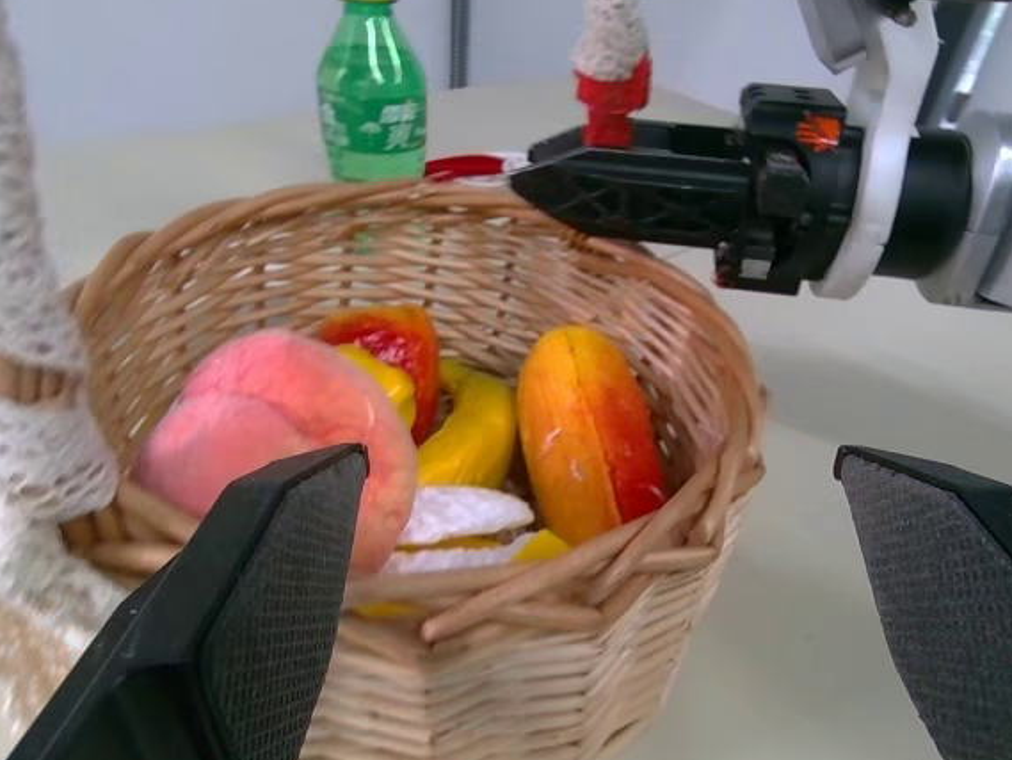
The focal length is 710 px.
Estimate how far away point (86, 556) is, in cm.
12.1
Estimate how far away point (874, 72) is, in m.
0.198
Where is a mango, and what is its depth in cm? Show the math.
Position in the image: (593, 456)
Edges: (523, 448), (650, 413)
Size in pixels = sqrt((650 - 523)**2 + (448 - 413)**2) = 132 px
True size ~ 4.4 cm
Distance = focal length * true size / size in pixels = 710 * 4.4 / 132 = 23.7 cm
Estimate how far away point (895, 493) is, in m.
0.090
